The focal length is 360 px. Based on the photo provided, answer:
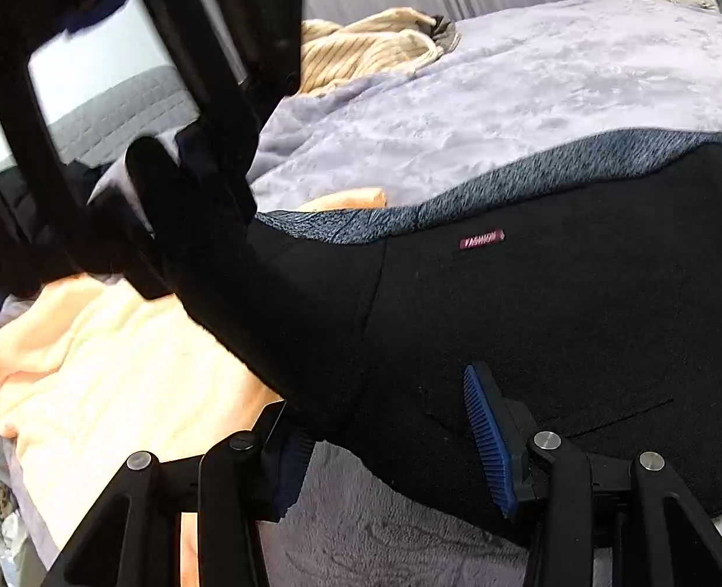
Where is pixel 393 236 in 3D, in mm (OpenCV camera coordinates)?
(17, -31, 196)

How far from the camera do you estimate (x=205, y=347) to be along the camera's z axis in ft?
0.783

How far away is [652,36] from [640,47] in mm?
92

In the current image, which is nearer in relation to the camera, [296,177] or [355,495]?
[355,495]

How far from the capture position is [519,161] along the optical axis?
0.573 ft

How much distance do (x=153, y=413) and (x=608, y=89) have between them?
0.484 m

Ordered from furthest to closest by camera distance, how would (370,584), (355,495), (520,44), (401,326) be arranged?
1. (520,44)
2. (401,326)
3. (355,495)
4. (370,584)

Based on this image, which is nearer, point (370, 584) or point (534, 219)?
point (370, 584)

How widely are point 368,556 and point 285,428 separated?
0.060m

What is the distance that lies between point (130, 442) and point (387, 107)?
472 mm

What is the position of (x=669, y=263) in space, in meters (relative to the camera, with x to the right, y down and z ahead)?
(0.127, -0.011, 0.110)

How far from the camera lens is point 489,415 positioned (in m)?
0.087

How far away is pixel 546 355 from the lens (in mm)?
115

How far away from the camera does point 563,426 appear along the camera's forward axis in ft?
0.314

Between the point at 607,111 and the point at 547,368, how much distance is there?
27.4 centimetres

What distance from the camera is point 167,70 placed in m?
1.320

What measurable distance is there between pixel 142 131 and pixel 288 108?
954mm

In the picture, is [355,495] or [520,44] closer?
[355,495]

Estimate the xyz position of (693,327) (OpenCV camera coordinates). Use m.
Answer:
(0.119, 0.014, 0.089)

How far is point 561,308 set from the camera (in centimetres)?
12.4

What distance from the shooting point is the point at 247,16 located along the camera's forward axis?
0.061 metres

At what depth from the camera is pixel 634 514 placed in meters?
0.047

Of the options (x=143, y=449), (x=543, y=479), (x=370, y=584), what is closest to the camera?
(x=543, y=479)
